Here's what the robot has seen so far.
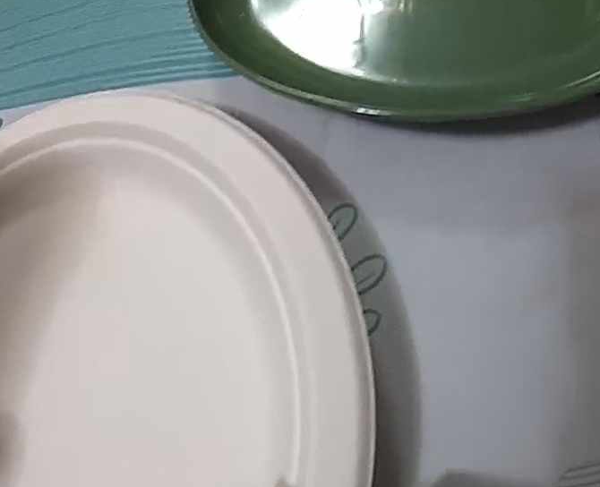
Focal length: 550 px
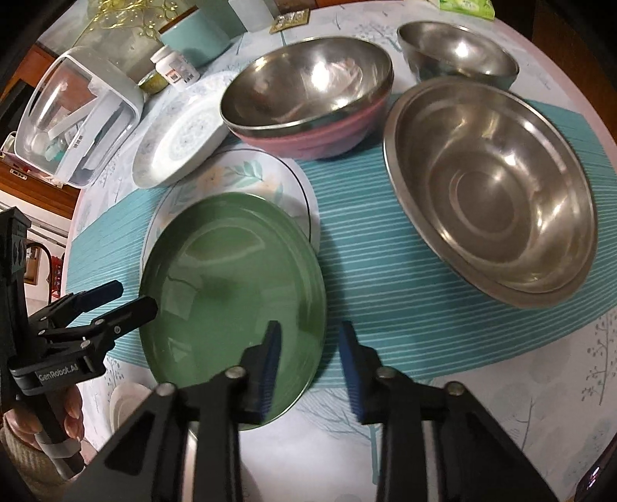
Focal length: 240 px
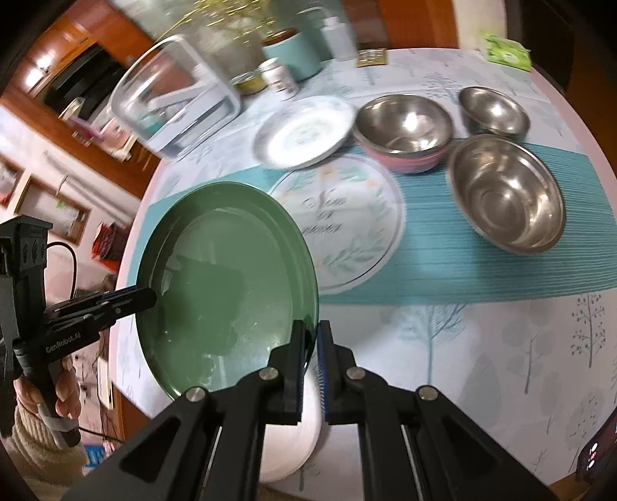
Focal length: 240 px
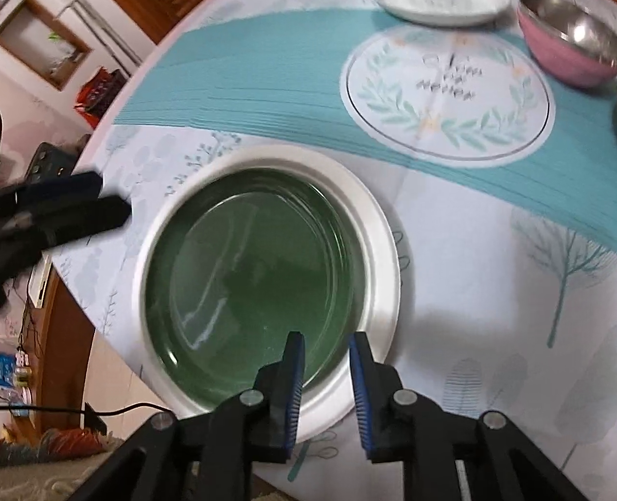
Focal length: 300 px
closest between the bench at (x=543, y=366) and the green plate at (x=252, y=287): The bench.
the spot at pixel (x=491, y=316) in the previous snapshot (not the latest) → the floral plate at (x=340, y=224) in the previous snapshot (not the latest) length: 20 centimeters.
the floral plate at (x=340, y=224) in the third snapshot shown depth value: 28 centimeters.
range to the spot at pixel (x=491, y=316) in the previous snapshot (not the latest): 18 centimeters.
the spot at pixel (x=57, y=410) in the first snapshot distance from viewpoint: 16 centimeters.
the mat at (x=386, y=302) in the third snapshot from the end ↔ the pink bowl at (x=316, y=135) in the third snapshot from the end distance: 10 centimeters.
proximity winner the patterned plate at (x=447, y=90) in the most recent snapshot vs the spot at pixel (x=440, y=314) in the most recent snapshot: The spot at pixel (x=440, y=314) in the most recent snapshot.
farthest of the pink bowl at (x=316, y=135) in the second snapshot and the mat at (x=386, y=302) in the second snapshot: The mat.
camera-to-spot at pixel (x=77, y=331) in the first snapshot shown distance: 17 centimeters.
